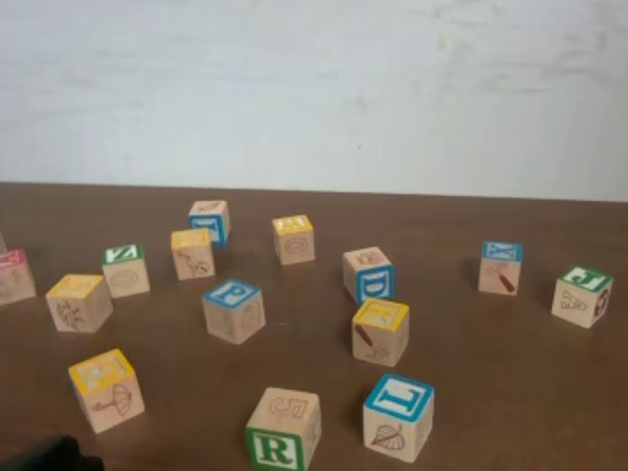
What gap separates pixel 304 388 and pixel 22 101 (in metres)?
0.50

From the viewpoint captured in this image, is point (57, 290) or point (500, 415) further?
point (57, 290)

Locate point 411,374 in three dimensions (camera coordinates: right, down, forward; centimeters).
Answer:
(6.4, 9.0, 36.4)

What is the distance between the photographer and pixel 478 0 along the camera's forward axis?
1.736 feet

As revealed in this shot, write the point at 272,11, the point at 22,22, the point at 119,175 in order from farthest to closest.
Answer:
1. the point at 119,175
2. the point at 22,22
3. the point at 272,11

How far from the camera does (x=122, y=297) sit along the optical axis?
0.47m

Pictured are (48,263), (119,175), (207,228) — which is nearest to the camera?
(207,228)

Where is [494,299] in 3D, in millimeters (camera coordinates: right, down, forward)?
(142, 50, 436)

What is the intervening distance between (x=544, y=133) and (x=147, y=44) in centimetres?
41.7

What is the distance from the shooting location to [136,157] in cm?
67.3

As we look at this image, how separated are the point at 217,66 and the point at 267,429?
1.391 feet

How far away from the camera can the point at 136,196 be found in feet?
2.16

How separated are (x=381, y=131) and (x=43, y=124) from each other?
1.250 ft

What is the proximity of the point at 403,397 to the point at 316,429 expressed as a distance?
0.164ft

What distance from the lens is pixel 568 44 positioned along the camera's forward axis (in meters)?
0.53

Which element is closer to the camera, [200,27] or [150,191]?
[200,27]

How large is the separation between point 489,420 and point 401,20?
38.9 centimetres

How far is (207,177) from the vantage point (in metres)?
0.67

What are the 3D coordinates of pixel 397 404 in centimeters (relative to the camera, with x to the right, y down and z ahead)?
(4.4, 8.9, 29.3)

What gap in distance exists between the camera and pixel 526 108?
56.5 cm

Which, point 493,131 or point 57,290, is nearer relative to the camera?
point 57,290

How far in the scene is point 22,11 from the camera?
619 mm

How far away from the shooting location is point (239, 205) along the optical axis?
622 mm
